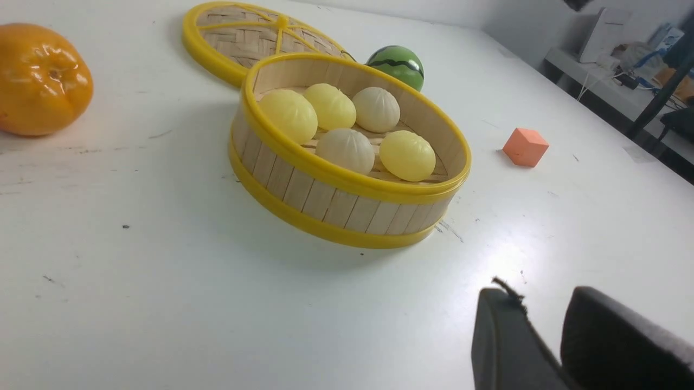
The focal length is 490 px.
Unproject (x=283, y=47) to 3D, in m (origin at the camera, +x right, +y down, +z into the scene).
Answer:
(-0.077, -0.180, 0.576)

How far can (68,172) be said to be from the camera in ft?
1.173

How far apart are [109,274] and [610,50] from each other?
141.1 centimetres

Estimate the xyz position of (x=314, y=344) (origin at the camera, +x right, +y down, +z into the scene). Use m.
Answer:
(-0.023, 0.094, 0.319)

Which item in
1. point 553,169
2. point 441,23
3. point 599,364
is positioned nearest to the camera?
point 599,364

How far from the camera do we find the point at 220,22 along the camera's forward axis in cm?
58.5

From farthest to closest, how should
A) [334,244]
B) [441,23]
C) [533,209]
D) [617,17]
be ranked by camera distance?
[617,17]
[441,23]
[533,209]
[334,244]

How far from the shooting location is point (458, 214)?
50.2 cm

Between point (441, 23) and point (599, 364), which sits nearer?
point (599, 364)

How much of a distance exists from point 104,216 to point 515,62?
934mm

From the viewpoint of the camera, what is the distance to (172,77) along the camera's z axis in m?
0.507

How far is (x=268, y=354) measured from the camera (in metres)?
0.302

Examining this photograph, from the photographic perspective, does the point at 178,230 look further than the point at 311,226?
No

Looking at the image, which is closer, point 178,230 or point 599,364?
point 599,364

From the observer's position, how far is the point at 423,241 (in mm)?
445

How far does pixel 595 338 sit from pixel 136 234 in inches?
12.13

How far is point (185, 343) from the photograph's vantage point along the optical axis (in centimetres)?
28.9

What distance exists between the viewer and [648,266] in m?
0.559

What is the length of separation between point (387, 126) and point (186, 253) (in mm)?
254

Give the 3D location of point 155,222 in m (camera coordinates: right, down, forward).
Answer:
(-0.138, 0.015, 0.351)

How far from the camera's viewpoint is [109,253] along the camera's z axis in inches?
12.52

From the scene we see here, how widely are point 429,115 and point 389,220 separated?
0.573ft

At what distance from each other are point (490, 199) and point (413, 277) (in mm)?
192
